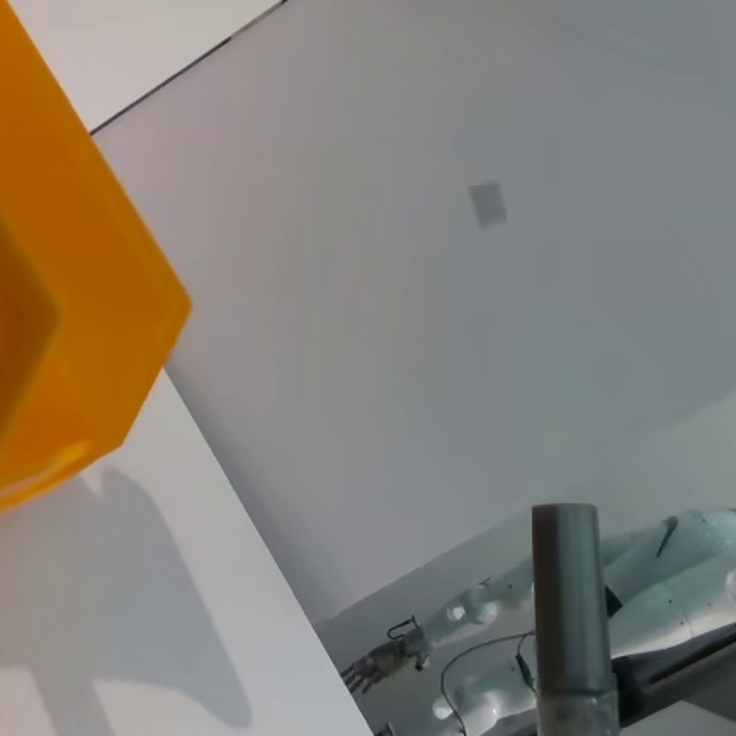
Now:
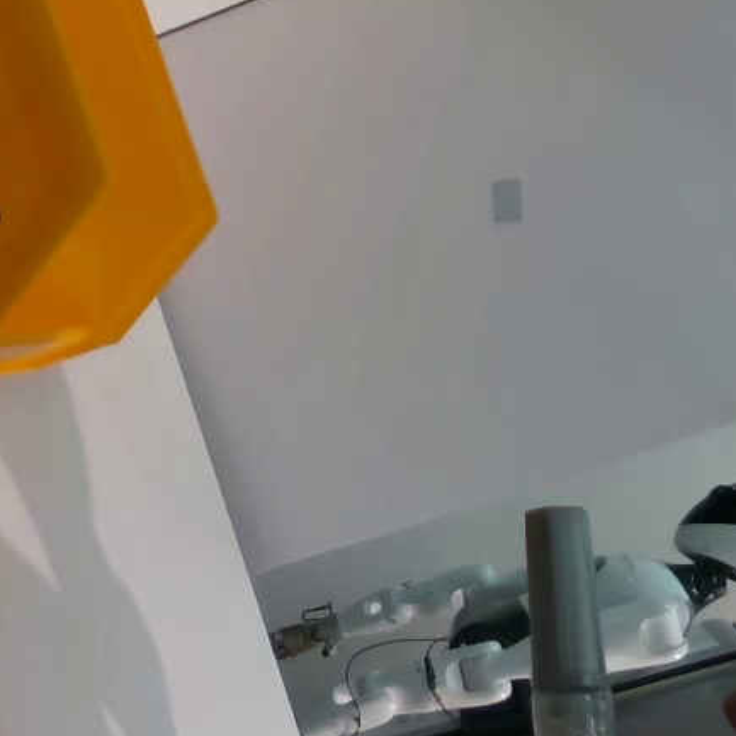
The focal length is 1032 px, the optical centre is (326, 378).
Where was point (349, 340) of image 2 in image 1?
[362, 374]
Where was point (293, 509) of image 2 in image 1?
[343, 551]
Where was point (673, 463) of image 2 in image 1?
[726, 407]
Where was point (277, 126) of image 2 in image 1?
[247, 180]
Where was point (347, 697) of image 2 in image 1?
[448, 710]
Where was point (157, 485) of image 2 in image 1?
[199, 562]
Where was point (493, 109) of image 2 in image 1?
[455, 117]
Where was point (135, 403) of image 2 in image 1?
[162, 486]
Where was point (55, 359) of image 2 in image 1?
[64, 476]
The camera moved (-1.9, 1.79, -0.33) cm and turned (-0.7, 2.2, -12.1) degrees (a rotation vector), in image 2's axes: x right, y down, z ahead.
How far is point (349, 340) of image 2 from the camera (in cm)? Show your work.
Match in image 1: (362, 374)
Lens distortion: small
With the camera's turn undone = (362, 374) rotated by (0.7, -2.2, 12.1) degrees = (324, 365)
Parallax in x = 324 - 349 = -25 px
Pixels from centre = 324 - 326 = -2 px
Depth = (focal length * move right - pixels from centre * move ahead) / parallax = (1032 * (-1.9) - (-2) * (-0.33)) / (-25) = (-1960.8 - 0.66) / (-25) = -1961.46 / (-25) = 78.5 cm
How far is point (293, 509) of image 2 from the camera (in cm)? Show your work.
Match in image 1: (343, 551)
Lens distortion: small
With the camera's turn undone = (343, 551) rotated by (0.7, -2.2, 12.1) degrees = (268, 534)
Parallax in x = 268 - 293 = -25 px
Pixels from centre = 268 - 326 = -58 px
Depth = (focal length * move right - pixels from centre * move ahead) / parallax = (1032 * (-1.9) - (-58) * (-0.33)) / (-25) = (-1960.8 - 19.14) / (-25) = -1979.94 / (-25) = 79.2 cm
